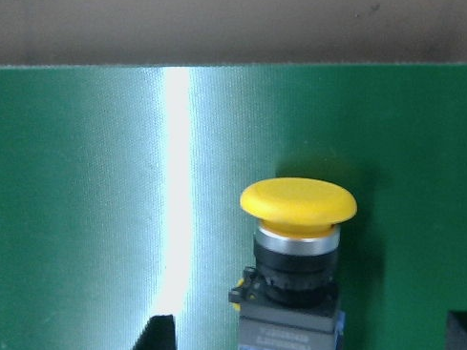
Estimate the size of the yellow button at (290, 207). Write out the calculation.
Real size ~ 3.9 cm
Opposite edges: (242, 207), (355, 207)
Size in pixels = 355 - 242 = 113 px
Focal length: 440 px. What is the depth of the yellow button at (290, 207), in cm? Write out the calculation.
Distance = focal length * real size / size in pixels = 440 * 3.9 / 113 = 15.2 cm
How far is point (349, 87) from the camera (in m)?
0.160
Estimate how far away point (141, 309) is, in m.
0.192
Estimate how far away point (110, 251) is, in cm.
19.1
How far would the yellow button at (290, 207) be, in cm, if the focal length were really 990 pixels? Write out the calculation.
Distance = focal length * real size / size in pixels = 990 * 3.9 / 113 = 34.2 cm
